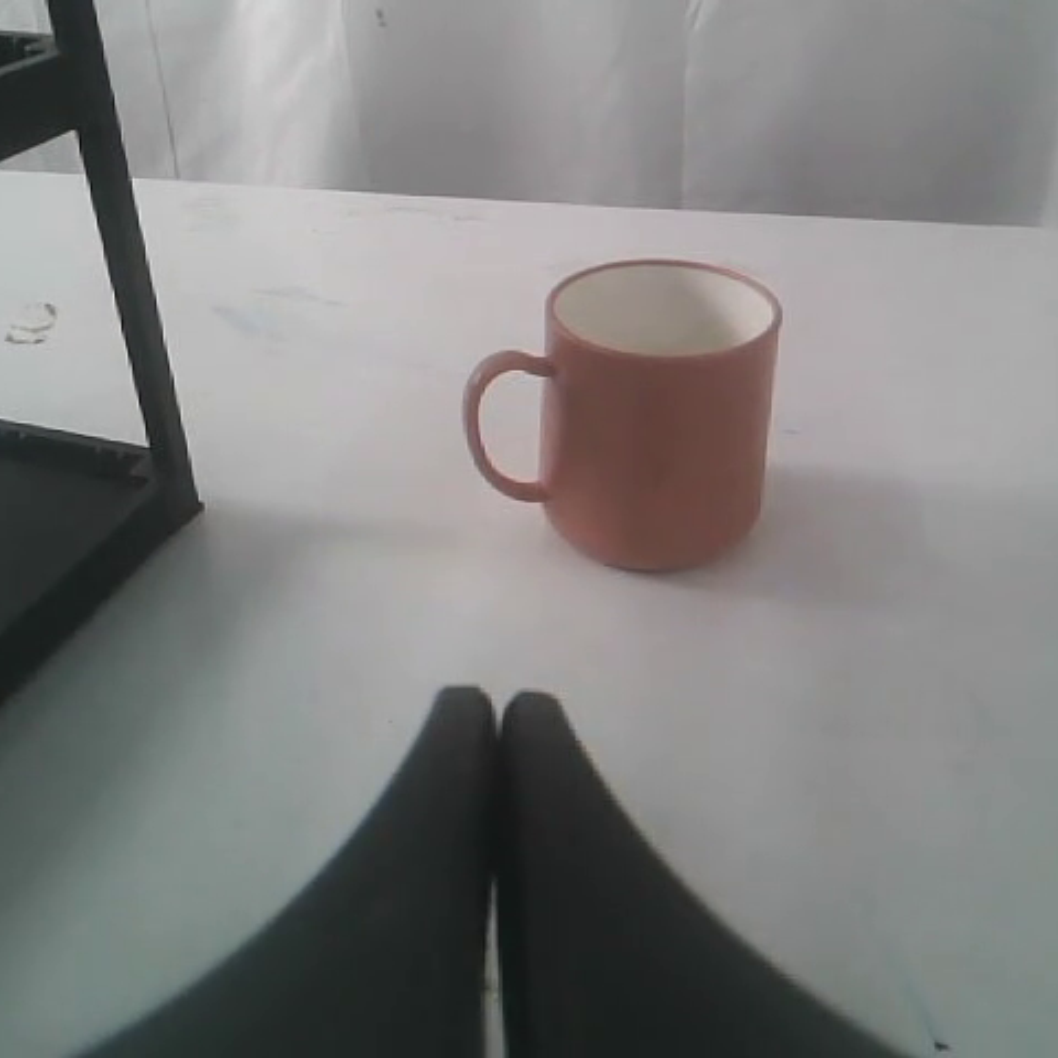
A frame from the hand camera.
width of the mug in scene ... 11 cm
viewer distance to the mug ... 38 cm
